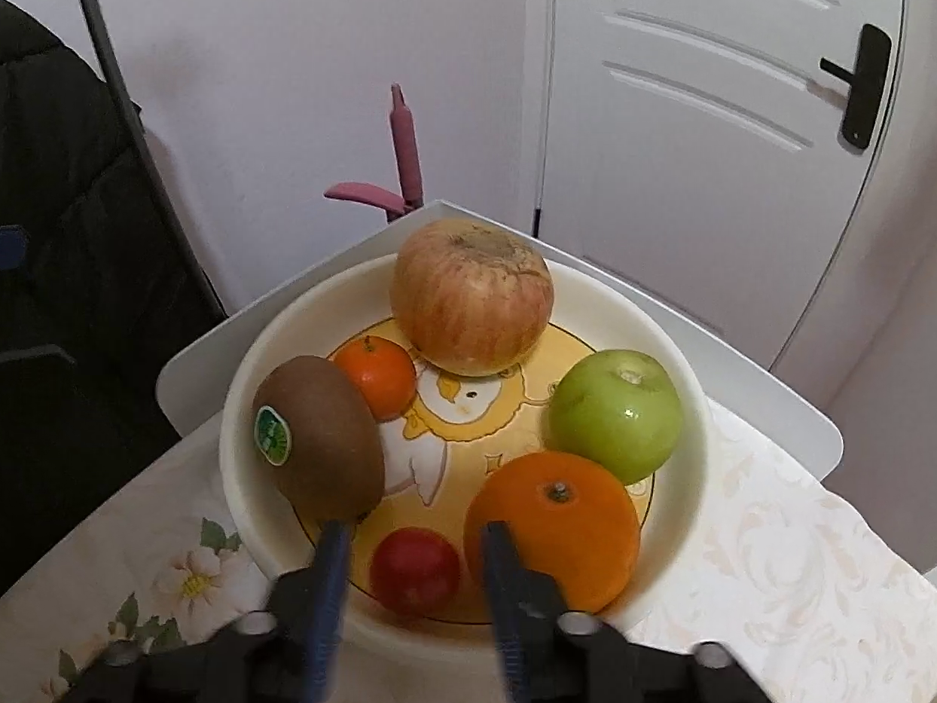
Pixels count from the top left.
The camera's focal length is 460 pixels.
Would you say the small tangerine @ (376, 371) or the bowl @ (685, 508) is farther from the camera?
I'd go with the small tangerine.
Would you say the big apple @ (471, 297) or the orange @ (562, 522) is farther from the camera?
I'd go with the big apple.
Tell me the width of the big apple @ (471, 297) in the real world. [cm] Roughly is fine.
Best guess: 7 cm.
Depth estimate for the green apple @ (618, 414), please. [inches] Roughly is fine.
Roughly 6 in.
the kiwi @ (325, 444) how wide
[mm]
Just about 41 mm.
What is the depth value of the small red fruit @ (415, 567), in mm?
137 mm.
